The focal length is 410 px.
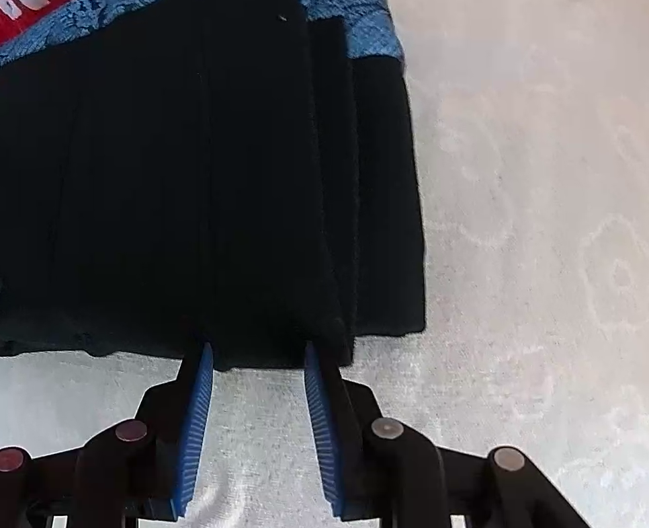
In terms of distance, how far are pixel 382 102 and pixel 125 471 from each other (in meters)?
0.14

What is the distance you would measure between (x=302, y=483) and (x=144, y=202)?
13.1 centimetres

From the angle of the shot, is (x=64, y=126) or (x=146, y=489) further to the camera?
(x=64, y=126)

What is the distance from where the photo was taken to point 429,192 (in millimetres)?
169

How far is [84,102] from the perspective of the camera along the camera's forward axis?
0.15m

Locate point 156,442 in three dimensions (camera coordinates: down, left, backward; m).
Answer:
(0.036, 0.032, -0.072)

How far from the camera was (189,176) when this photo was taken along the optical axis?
13.3 cm

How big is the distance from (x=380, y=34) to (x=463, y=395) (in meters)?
0.15

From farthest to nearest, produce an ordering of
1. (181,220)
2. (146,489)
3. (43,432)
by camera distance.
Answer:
(43,432) > (181,220) > (146,489)

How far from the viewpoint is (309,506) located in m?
0.16

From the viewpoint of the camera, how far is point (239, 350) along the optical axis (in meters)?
0.13

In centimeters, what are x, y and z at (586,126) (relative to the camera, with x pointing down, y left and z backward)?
(-5.9, -12.3, -15.4)

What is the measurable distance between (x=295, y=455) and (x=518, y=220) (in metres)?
0.13

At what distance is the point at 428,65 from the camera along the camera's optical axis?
0.17 m

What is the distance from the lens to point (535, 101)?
0.16 metres

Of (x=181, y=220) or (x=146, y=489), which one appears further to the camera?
(x=181, y=220)

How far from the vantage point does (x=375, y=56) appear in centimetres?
14.7

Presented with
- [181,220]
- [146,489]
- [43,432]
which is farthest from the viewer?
[43,432]

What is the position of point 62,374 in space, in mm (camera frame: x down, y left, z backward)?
(64, 144, -192)

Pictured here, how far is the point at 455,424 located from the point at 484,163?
10.8cm

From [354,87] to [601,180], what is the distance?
0.384ft

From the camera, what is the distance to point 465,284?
16.3 cm
